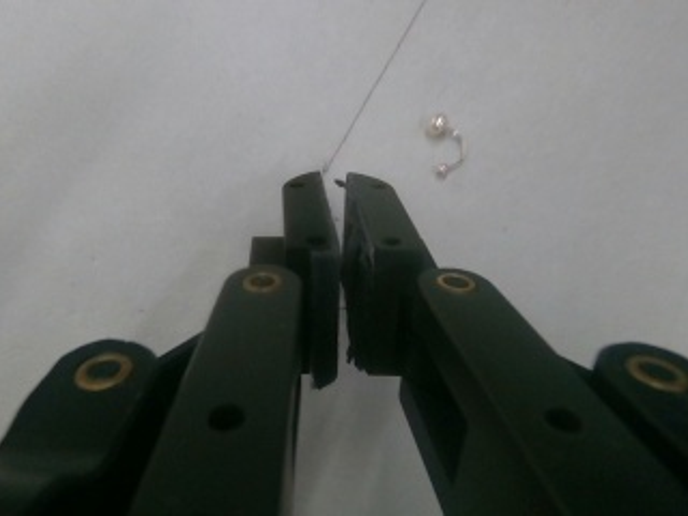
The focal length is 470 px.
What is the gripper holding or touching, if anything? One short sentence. Nothing is clearly held, though a thin wire-like line seems to end at the left fingertip.
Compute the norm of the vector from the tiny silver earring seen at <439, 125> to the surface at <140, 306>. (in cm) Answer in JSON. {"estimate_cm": 9}
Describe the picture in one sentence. A black two-fingered gripper points over a plain white surface with a thin wire-like line and a tiny curved piece of jewellery with a shiny ball at each end.
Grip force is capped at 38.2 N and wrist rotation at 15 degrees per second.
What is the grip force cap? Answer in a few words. 38.2 N
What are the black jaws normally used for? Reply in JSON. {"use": "grasping and holding objects"}
